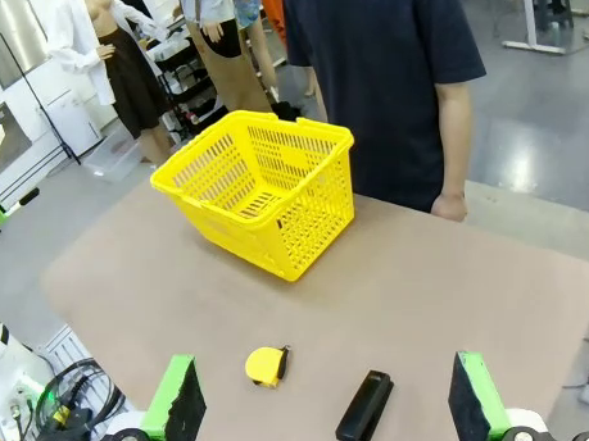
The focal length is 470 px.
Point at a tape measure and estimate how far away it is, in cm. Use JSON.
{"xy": [264, 366], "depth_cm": 70.3}
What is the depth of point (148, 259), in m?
1.156
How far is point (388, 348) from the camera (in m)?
0.695
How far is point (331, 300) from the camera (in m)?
0.815
